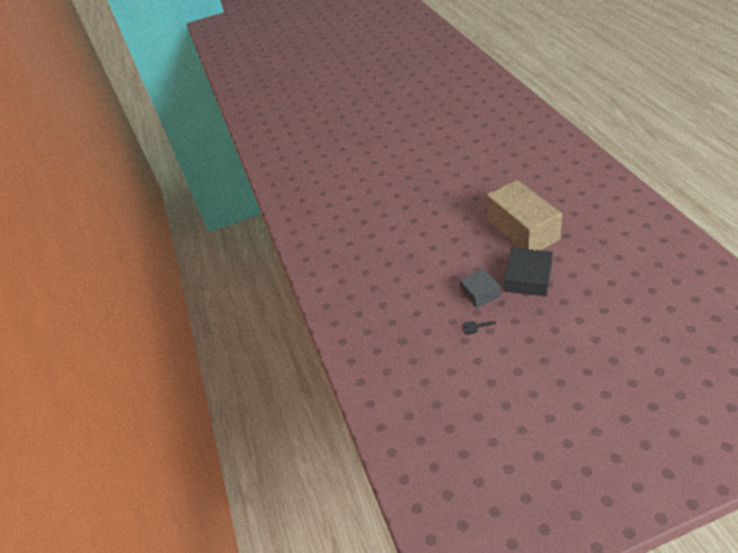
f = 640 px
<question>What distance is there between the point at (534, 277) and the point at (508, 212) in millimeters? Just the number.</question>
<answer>110</answer>
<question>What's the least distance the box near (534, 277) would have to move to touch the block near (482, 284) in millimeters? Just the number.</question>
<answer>9</answer>
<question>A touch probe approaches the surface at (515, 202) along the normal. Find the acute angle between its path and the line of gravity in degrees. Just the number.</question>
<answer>0</answer>
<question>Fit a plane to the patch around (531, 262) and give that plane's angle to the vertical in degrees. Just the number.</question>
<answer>90</answer>
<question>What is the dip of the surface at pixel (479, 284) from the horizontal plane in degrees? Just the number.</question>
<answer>0</answer>
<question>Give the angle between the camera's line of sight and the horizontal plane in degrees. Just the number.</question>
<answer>44</answer>
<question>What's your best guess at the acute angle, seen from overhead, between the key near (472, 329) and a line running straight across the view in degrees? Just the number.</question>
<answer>8</answer>
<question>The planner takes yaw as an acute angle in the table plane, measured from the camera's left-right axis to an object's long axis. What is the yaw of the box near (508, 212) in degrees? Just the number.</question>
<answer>62</answer>
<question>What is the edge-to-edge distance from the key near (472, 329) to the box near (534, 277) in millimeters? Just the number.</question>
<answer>54</answer>
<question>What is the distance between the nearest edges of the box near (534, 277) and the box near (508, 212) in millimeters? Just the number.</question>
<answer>11</answer>
